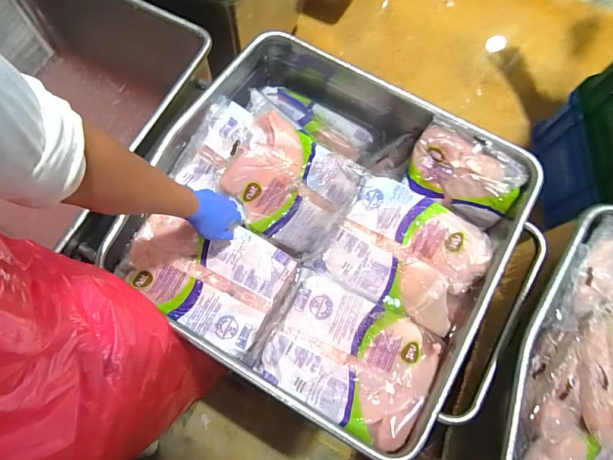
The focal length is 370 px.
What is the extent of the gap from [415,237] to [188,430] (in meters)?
0.99

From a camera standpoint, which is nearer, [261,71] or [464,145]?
[464,145]

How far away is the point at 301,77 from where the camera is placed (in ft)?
3.07

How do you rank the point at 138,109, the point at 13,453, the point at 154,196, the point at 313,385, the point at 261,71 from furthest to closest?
the point at 138,109
the point at 261,71
the point at 313,385
the point at 154,196
the point at 13,453

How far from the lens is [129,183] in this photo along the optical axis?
0.41 m

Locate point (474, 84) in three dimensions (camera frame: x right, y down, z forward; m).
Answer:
(0.708, -0.613, 1.677)

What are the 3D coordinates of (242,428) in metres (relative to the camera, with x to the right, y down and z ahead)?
(-0.218, 0.671, 1.214)

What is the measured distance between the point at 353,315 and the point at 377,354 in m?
0.08

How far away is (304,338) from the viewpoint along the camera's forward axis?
2.192 feet

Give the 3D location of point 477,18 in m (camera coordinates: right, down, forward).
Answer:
(0.774, -0.963, 1.828)

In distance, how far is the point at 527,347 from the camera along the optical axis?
2.190 ft

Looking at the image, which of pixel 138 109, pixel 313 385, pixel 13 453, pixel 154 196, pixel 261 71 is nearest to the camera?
pixel 13 453

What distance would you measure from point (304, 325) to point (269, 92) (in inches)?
21.90

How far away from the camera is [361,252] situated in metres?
0.76

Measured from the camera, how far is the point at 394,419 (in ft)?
2.12

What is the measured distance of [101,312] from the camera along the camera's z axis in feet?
1.52

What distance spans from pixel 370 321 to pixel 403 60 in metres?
1.45

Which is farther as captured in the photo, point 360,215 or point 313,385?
point 360,215

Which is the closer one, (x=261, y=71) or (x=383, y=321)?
(x=383, y=321)

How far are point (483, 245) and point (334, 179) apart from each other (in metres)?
0.32

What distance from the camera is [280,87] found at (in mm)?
929

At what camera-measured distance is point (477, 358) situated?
0.87m

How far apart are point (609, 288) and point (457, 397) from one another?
0.37m
